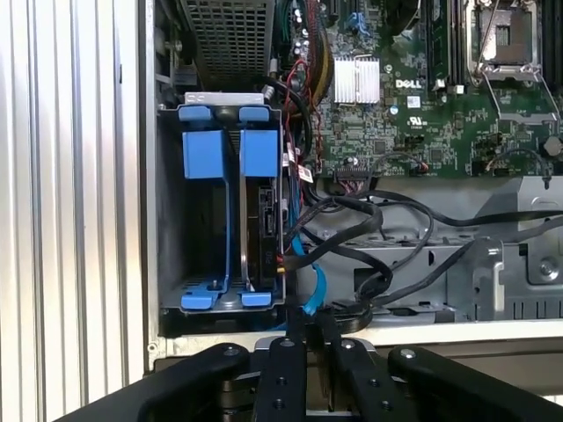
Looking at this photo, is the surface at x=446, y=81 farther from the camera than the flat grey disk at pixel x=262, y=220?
yes
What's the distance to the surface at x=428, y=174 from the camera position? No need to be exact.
Looks like 0.35m.
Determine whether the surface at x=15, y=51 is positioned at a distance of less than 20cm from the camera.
no
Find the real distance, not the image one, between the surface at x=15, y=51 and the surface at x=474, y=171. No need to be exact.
Roughly 0.46m in a straight line.
